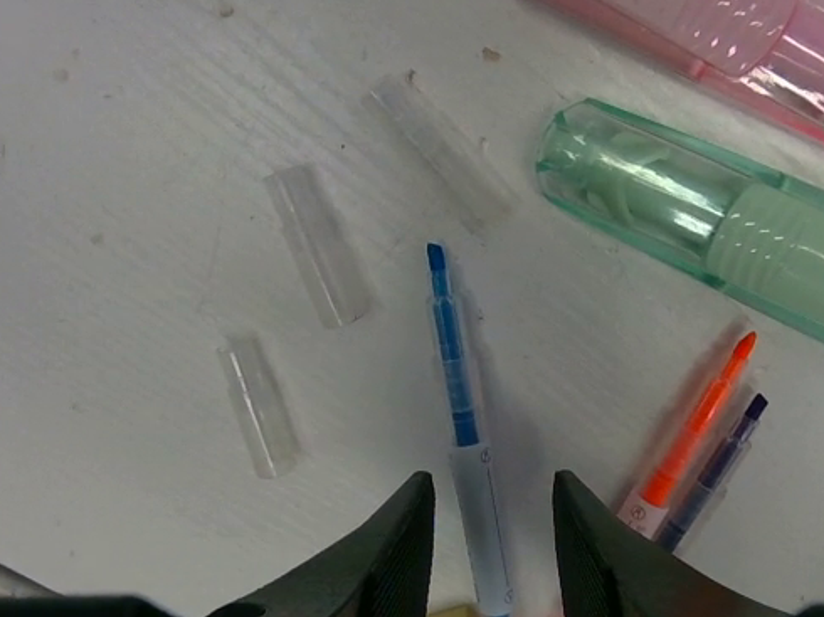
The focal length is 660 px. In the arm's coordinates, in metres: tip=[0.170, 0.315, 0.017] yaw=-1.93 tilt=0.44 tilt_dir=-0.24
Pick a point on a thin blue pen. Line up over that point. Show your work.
Thin blue pen: pixel (473, 432)
Spot straight below the gripper: (495, 449)
Offset right in the image: about -0.005 m
Offset up in the image: about 0.005 m
Image right, in the arm's axes = (cos(yaw), sin(yaw)) = (cos(-1.93), sin(-1.93)) = (-0.352, -0.936)
Image up, in the arm's axes = (-sin(yaw), cos(yaw)) = (0.936, -0.352)
Move = offset right * image right + offset up * image up = -0.005 * (-0.352, -0.936) + 0.005 * (0.936, -0.352) = (0.006, 0.003) m
Target = tip + move = (0.170, 0.315) + (0.006, 0.003) = (0.176, 0.318) m
Distance to move = sqrt(0.006^2 + 0.003^2) = 0.007 m
Already lined up (within 0.02 m)? 0.007 < 0.02, so yes
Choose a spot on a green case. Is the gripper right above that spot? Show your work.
Green case: pixel (747, 229)
Spot straight below the gripper: (495, 449)
Offset right in the image: about 0.048 m
Offset up in the image: about 0.054 m
Image right, in the arm's axes = (cos(yaw), sin(yaw)) = (cos(-1.93), sin(-1.93)) = (-0.352, -0.936)
Image up, in the arm's axes = (-sin(yaw), cos(yaw)) = (0.936, -0.352)
Move = offset right * image right + offset up * image up = 0.048 * (-0.352, -0.936) + 0.054 * (0.936, -0.352) = (0.034, -0.064) m
Target = tip + move = (0.170, 0.315) + (0.034, -0.064) = (0.204, 0.251) m
Distance to move = sqrt(0.034^2 + (-0.064)^2) = 0.072 m
Lined up (within 0.02 m)? 0.072 >= 0.02, so no
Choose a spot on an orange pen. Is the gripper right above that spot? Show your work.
Orange pen: pixel (697, 421)
Spot straight below the gripper: (495, 449)
Offset right in the image: about 0.047 m
Offset up in the image: about 0.009 m
Image right, in the arm's axes = (cos(yaw), sin(yaw)) = (cos(-1.93), sin(-1.93)) = (-0.352, -0.936)
Image up, in the arm's axes = (-sin(yaw), cos(yaw)) = (0.936, -0.352)
Move = offset right * image right + offset up * image up = 0.047 * (-0.352, -0.936) + 0.009 * (0.936, -0.352) = (-0.008, -0.047) m
Target = tip + move = (0.170, 0.315) + (-0.008, -0.047) = (0.162, 0.268) m
Distance to move = sqrt((-0.008)^2 + (-0.047)^2) = 0.048 m
Lined up (within 0.02 m)? 0.048 >= 0.02, so no
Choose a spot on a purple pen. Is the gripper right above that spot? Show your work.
Purple pen: pixel (725, 461)
Spot straight below the gripper: (495, 449)
Offset right in the image: about 0.054 m
Offset up in the image: about -0.002 m
Image right, in the arm's axes = (cos(yaw), sin(yaw)) = (cos(-1.93), sin(-1.93)) = (-0.352, -0.936)
Image up, in the arm's axes = (-sin(yaw), cos(yaw)) = (0.936, -0.352)
Move = offset right * image right + offset up * image up = 0.054 * (-0.352, -0.936) + (-0.002) * (0.936, -0.352) = (-0.021, -0.050) m
Target = tip + move = (0.170, 0.315) + (-0.021, -0.050) = (0.149, 0.265) m
Distance to move = sqrt((-0.021)^2 + (-0.050)^2) = 0.054 m
Lined up (within 0.02 m)? 0.054 >= 0.02, so no
